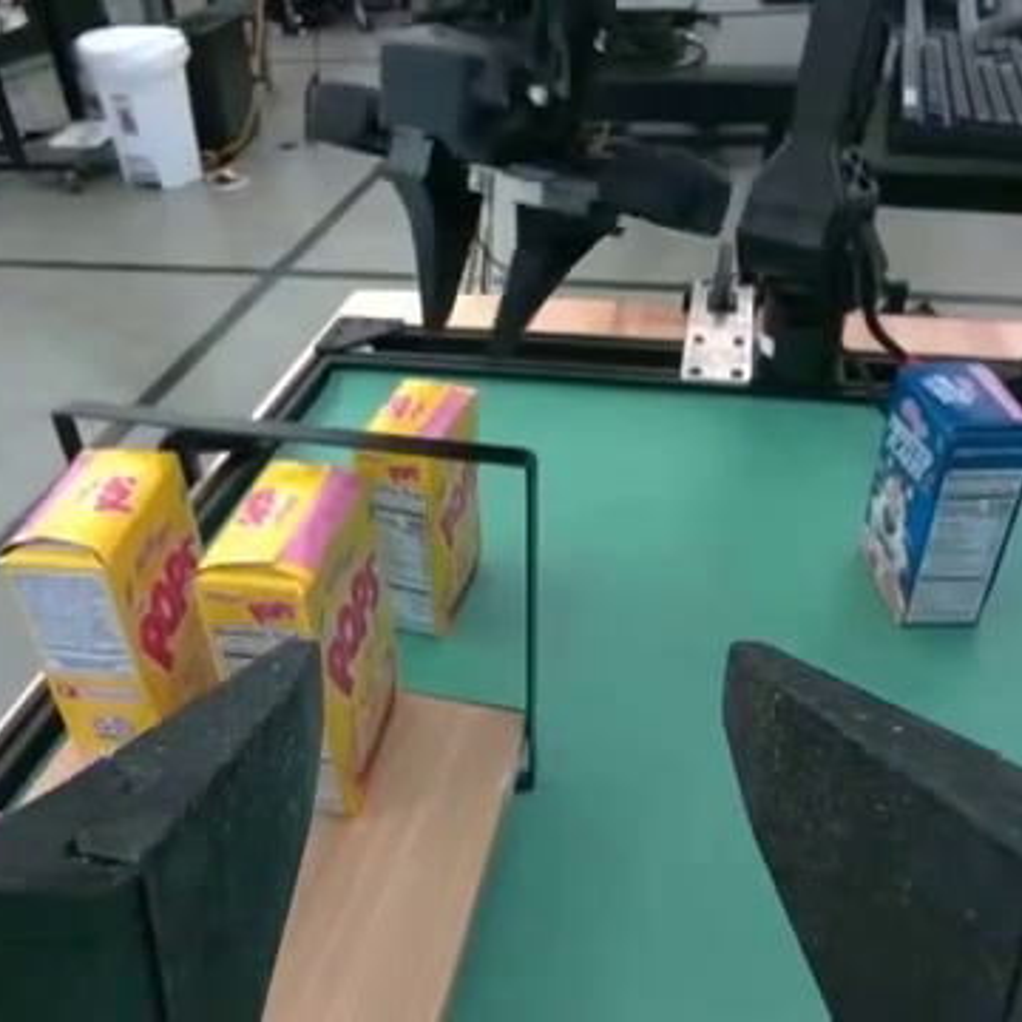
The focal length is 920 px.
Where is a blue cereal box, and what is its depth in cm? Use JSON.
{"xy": [960, 444], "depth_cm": 42.5}
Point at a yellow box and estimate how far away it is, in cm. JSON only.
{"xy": [103, 552], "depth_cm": 31.5}
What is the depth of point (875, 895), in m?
0.075
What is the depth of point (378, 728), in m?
0.387
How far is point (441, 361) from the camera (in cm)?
74.8
